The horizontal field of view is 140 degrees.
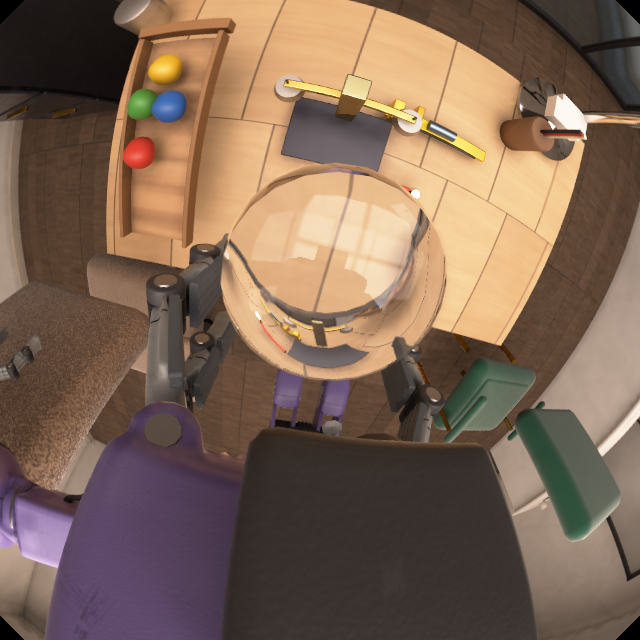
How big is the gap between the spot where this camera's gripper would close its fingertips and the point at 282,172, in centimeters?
41.0

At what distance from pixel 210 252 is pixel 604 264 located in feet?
9.478

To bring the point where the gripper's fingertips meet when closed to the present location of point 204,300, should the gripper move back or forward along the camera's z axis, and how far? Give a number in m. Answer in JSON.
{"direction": "back", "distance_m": 0.058}

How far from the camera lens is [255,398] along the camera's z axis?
1.949 m

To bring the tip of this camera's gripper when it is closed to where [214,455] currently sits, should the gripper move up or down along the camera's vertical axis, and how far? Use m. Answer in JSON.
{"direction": "down", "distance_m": 0.025}

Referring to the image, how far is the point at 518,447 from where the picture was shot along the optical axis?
217.8 cm

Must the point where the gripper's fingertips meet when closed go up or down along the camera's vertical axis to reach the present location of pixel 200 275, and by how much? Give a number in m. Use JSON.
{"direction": "up", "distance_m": 0.017}

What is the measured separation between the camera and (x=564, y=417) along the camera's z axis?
0.758 meters

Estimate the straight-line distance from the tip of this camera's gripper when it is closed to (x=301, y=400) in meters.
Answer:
1.910

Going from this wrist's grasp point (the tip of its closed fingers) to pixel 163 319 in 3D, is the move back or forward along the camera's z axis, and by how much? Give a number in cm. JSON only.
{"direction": "back", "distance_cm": 8.8}

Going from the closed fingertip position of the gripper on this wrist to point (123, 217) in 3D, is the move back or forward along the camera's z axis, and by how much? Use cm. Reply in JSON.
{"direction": "forward", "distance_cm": 17.7}

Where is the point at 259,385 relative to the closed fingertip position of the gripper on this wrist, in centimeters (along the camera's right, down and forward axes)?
(-44.2, 48.6, 171.8)

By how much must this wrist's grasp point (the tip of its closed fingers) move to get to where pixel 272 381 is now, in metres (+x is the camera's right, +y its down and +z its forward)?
(-0.338, 0.446, 1.695)

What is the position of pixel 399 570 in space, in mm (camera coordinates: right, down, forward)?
(7, 21, 14)

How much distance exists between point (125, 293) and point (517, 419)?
159.7cm

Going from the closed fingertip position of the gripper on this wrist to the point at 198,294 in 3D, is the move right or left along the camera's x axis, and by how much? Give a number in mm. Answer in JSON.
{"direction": "left", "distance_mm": 37}

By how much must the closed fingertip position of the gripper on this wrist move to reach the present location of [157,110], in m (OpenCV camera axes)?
(-0.200, -0.267, 0.058)

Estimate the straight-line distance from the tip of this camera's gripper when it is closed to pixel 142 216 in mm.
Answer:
403

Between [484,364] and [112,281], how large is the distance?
1.652m

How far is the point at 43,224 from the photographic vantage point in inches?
44.06
